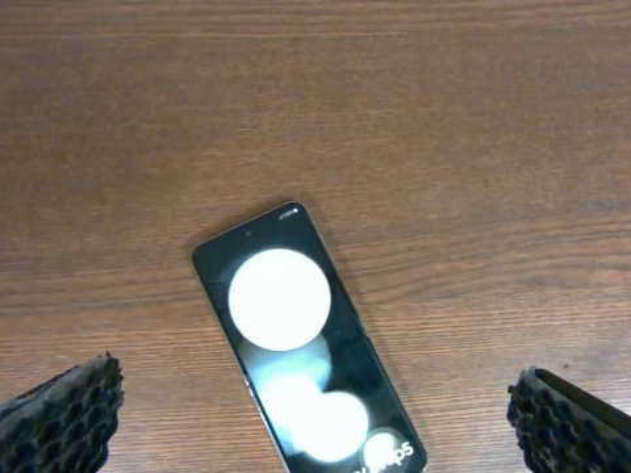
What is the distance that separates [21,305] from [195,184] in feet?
0.389

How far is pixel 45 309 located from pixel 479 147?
10.68 inches

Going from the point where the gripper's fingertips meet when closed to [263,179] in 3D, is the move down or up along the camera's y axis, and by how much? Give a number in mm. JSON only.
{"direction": "up", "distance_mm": 68}

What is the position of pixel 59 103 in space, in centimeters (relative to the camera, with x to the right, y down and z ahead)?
(-15.6, -8.2, 26.3)

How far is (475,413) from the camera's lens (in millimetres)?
235

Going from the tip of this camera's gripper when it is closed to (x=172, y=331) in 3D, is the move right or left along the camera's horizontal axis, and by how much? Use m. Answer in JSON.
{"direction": "left", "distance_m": 0.081}

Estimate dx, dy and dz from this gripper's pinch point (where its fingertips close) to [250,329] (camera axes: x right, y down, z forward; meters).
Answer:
(-0.037, 0.017, 0.138)

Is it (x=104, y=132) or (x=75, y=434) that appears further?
(x=104, y=132)

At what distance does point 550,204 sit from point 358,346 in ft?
0.472

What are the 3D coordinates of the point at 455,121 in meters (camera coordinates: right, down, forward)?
(0.087, -0.071, 0.262)

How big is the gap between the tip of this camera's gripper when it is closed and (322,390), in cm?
14.4

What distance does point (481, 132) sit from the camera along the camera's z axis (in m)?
0.261

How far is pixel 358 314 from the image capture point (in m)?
0.243

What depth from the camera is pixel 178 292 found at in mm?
245

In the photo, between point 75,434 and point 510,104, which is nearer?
point 75,434

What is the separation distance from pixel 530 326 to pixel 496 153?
105 millimetres

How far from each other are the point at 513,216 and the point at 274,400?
17.4 centimetres

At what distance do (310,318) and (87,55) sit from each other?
8.40 inches

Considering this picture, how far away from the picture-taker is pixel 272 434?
0.741 ft

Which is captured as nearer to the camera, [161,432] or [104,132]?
[161,432]

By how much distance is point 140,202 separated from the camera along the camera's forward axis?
25.3cm

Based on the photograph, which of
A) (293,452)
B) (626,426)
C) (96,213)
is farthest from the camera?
(96,213)

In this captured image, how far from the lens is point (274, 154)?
0.847 feet

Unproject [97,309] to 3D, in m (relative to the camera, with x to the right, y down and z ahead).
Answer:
(-0.123, 0.041, 0.244)

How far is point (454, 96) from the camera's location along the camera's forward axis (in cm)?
26.4

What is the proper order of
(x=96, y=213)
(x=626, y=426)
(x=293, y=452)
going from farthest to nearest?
1. (x=96, y=213)
2. (x=293, y=452)
3. (x=626, y=426)

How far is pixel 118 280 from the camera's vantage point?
9.69 inches
